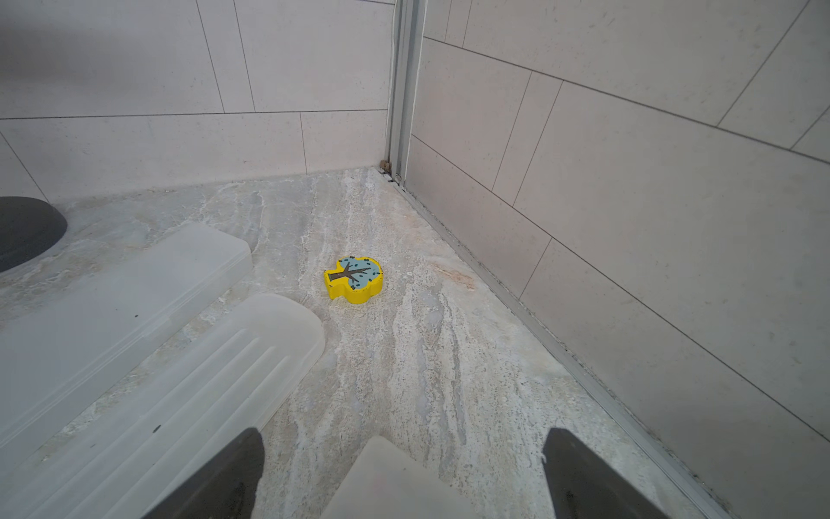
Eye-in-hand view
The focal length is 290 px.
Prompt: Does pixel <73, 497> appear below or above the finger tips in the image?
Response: In the image, pixel <73, 497> is below the finger tips.

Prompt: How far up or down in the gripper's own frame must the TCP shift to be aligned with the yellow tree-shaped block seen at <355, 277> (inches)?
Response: It's 1.7 in down.

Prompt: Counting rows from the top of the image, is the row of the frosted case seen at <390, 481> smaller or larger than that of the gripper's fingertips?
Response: The row number is larger for the frosted case seen at <390, 481>.

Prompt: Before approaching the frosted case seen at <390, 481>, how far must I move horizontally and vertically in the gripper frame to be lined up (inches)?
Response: Move the gripper 0.4 in left and 3.8 in down.

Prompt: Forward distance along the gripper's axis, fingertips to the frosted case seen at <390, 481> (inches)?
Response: Around 1.6 in forward.

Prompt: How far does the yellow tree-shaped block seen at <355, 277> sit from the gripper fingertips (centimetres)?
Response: 19.5 cm from the fingertips.

